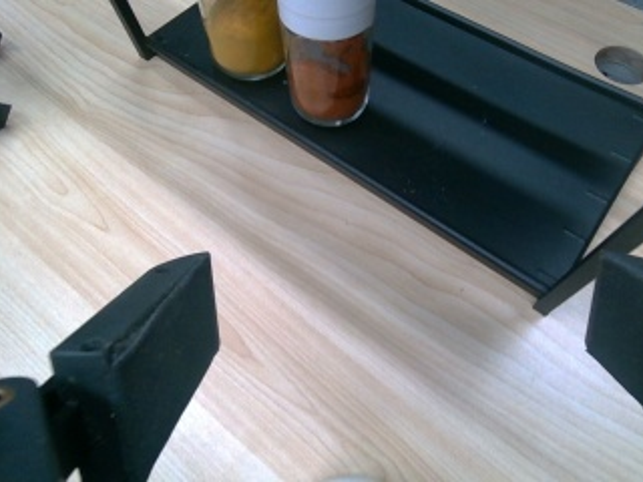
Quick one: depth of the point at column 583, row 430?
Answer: Maybe 24.2 centimetres.
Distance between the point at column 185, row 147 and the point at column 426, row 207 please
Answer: Looks like 19.4 centimetres.
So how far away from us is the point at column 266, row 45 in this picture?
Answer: Around 33.2 centimetres.
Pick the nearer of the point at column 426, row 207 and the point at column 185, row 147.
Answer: Pretty sure it's the point at column 426, row 207.
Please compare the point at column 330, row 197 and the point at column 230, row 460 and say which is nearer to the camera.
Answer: The point at column 230, row 460 is closer.
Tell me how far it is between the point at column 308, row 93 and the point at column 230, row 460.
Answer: Approximately 23.5 centimetres.
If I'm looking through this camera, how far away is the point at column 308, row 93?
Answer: Somewhere near 30.2 centimetres.
